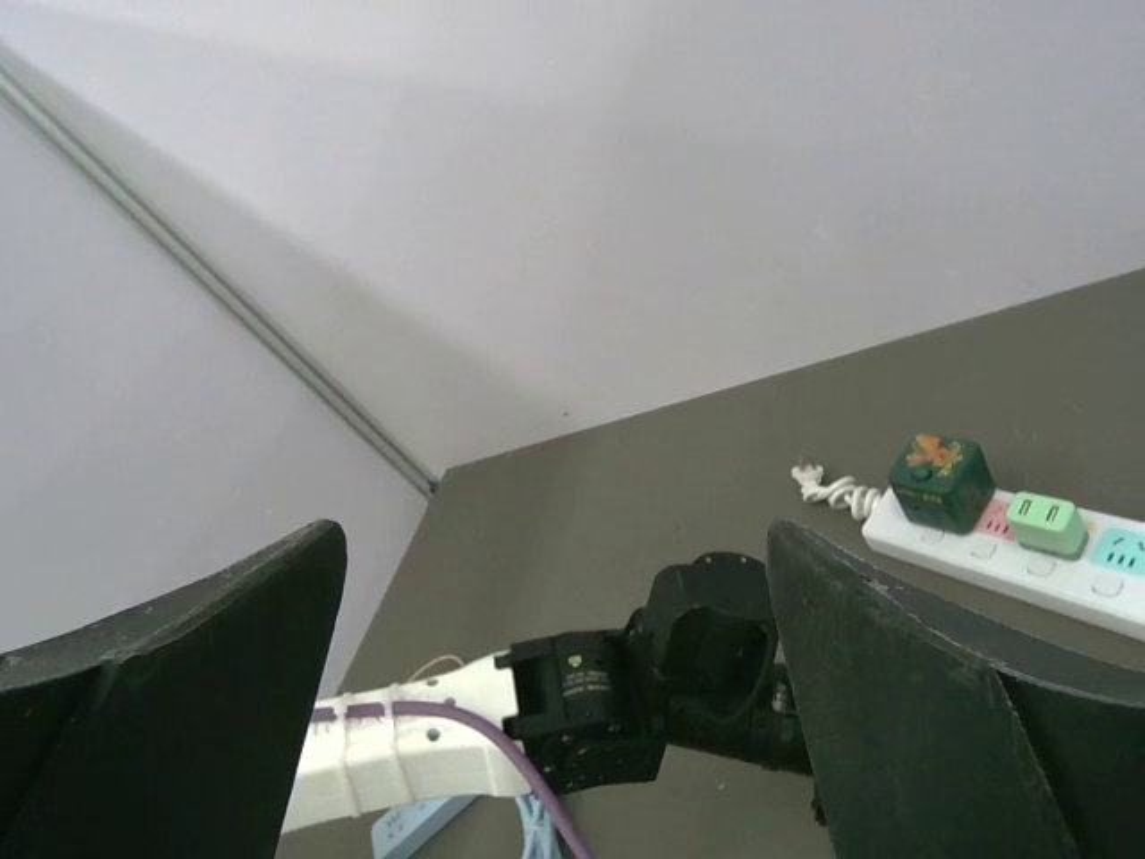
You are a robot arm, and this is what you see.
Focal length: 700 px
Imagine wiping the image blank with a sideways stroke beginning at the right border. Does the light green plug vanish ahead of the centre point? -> Yes
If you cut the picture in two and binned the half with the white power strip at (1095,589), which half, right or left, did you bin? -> Right
